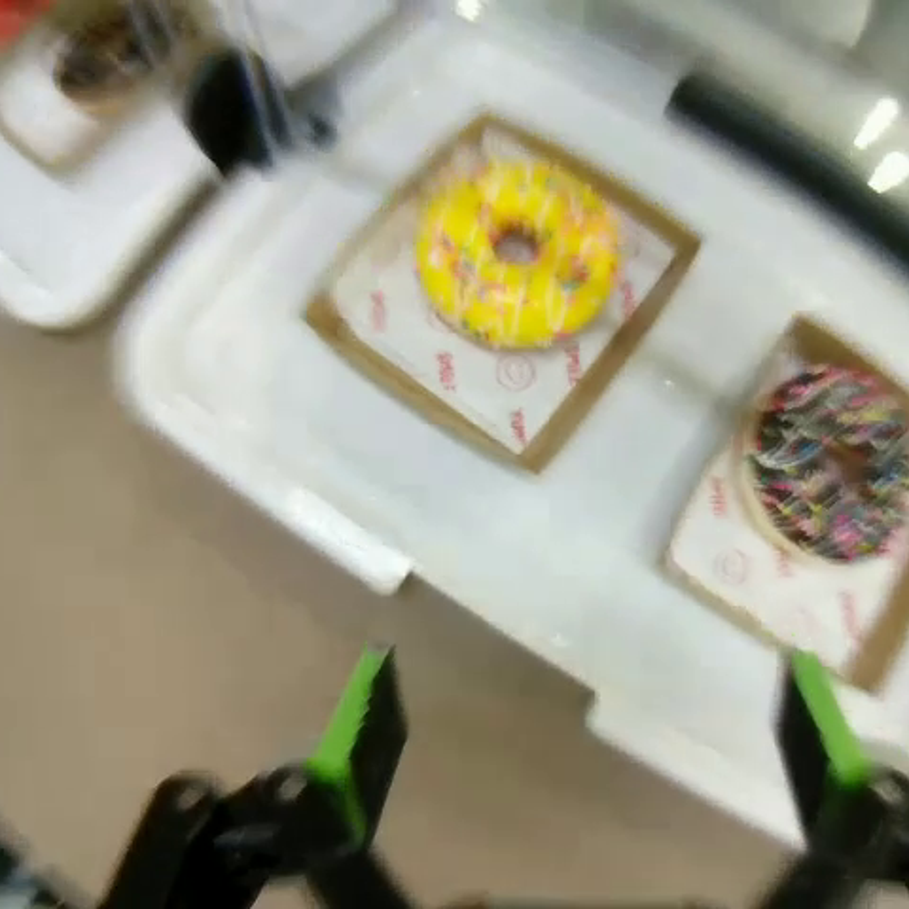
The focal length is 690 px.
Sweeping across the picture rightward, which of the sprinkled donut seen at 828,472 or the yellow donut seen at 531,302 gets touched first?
The yellow donut.
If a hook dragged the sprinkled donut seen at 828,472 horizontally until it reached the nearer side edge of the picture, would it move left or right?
Right.
